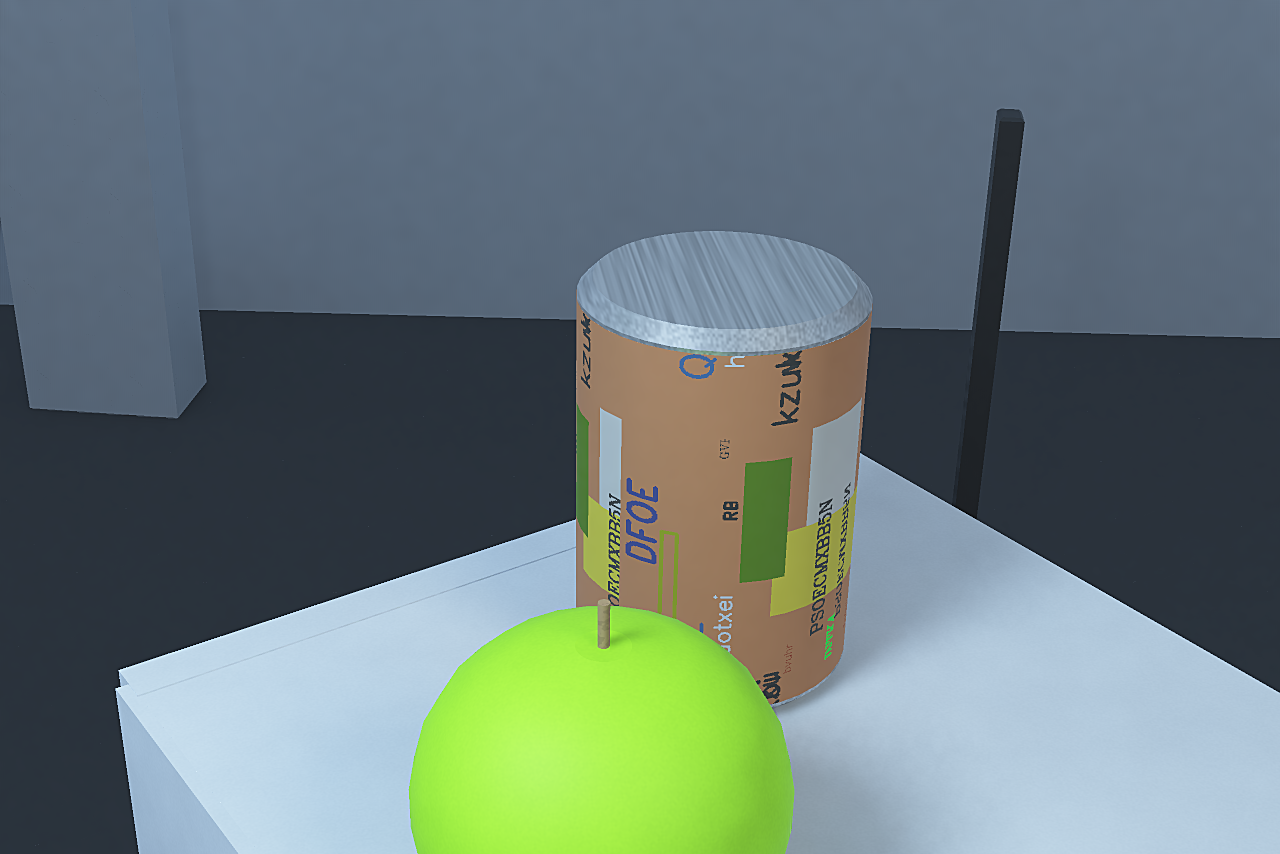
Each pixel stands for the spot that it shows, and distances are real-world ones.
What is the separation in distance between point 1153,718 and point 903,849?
90 mm

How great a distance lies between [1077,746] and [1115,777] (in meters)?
0.014

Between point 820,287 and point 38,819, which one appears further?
point 38,819

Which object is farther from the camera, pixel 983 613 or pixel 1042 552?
pixel 1042 552

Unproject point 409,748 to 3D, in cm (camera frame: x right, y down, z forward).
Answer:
(-5.8, 8.1, 43.5)

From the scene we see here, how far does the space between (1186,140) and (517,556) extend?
3330 mm

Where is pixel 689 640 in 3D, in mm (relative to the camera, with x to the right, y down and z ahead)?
(10, 44, 354)

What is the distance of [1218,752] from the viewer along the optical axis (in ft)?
1.443

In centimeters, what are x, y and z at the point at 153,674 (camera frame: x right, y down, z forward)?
(-13.0, 6.6, 46.1)

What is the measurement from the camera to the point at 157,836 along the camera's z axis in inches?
18.05

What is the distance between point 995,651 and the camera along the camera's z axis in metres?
0.479

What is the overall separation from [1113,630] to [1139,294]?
3390mm

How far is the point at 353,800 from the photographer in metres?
0.417

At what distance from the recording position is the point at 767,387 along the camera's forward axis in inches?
15.89

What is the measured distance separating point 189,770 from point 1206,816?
0.249 meters

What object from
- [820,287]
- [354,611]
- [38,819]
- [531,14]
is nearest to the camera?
[820,287]

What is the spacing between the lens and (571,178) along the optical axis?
3.641 m

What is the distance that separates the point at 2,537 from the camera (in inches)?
114.33

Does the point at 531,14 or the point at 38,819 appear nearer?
the point at 38,819

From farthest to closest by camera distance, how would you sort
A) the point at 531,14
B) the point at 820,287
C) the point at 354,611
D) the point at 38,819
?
the point at 531,14 > the point at 38,819 > the point at 354,611 > the point at 820,287

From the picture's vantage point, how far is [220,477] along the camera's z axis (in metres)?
3.107

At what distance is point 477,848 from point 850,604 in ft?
0.640

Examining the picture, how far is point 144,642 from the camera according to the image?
263.2 cm
